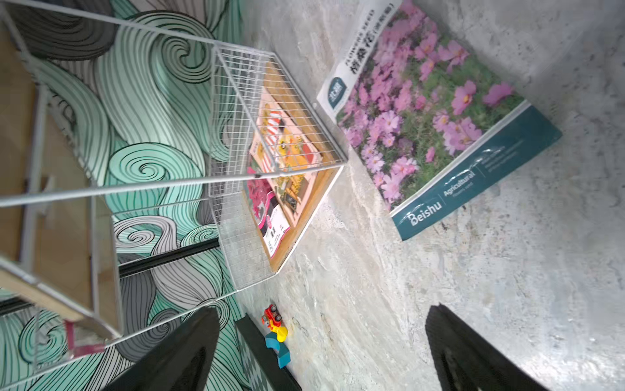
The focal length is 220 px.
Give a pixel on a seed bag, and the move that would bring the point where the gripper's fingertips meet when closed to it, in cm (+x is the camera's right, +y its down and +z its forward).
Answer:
[433, 111], offset (8.0, -10.3, 5.7)

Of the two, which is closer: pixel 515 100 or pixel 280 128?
pixel 515 100

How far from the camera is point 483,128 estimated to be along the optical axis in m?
0.131

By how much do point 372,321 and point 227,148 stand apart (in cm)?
54.3

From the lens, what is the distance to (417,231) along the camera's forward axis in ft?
0.571

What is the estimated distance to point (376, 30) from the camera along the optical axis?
17.4cm

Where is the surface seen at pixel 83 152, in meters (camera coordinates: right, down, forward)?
(-0.480, -0.077, 0.447)

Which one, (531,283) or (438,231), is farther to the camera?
(438,231)

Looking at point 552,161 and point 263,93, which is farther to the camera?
point 263,93

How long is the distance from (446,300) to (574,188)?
107 mm

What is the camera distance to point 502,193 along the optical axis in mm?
134

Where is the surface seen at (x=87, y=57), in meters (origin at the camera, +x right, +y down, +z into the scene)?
(-0.375, -0.204, 0.355)

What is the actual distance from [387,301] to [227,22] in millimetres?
491

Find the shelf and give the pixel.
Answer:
(236,85)

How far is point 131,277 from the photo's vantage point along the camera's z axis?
0.767 m

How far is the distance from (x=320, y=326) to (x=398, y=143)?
287 mm

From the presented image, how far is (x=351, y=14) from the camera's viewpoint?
0.629ft

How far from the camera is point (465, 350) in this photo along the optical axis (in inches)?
2.64

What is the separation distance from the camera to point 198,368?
0.078 metres
